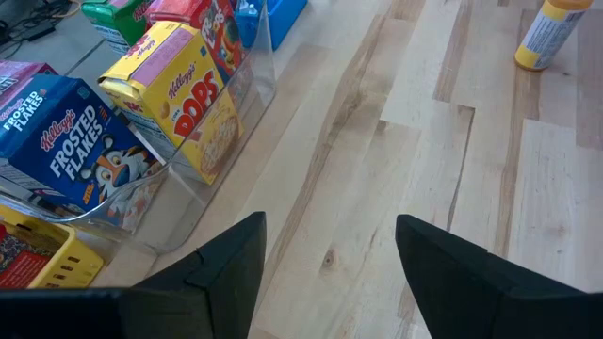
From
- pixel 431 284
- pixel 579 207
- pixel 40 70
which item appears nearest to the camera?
pixel 431 284

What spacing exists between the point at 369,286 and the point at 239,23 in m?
0.316

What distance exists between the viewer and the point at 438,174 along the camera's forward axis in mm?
276

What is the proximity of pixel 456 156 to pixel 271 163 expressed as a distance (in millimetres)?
176

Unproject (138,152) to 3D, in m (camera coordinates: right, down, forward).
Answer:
(-0.147, -0.018, 0.269)

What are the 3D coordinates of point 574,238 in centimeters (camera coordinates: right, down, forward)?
(20.8, 5.1, 23.3)

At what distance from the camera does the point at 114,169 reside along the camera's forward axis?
0.808 feet

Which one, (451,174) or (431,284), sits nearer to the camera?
(431,284)

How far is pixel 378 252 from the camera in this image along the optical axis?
0.247m

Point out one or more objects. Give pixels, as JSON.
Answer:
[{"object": "clear bin", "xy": [189, 201]}]

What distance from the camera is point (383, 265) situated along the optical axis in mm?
241

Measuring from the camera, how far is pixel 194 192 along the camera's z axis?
293 mm

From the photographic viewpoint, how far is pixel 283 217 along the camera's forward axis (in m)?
0.274

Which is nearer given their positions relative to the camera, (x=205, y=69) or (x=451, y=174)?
(x=205, y=69)

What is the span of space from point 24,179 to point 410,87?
13.51 inches

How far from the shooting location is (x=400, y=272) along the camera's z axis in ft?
0.777

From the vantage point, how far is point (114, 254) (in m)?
0.273

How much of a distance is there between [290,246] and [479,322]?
0.666ft
